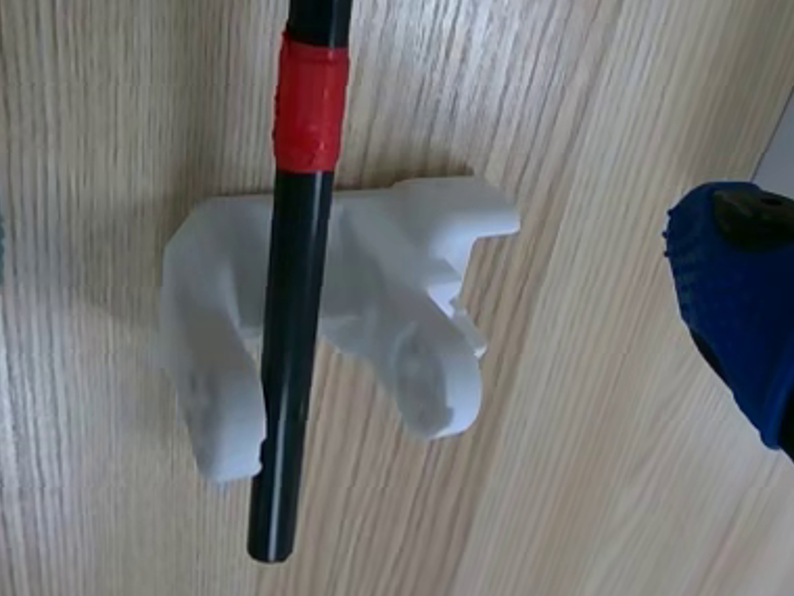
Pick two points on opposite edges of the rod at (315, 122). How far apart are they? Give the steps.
Actual size ≈ 1.2 cm
Edges: (277, 119), (340, 125)
Size in the image = √((340 − 277)² + (125 − 119)²) = 63 px
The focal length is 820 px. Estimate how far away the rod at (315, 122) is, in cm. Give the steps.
Distance from the camera = focal length × actual size ÷ size in the image = 820 × 1.2 ÷ 63 = 15.6 cm
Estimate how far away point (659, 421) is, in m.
0.323
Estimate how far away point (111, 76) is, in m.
0.165
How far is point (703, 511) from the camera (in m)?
0.380
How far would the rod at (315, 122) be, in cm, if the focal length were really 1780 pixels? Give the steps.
Distance from the camera = focal length × actual size ÷ size in the image = 1780 × 1.2 ÷ 63 = 33.9 cm
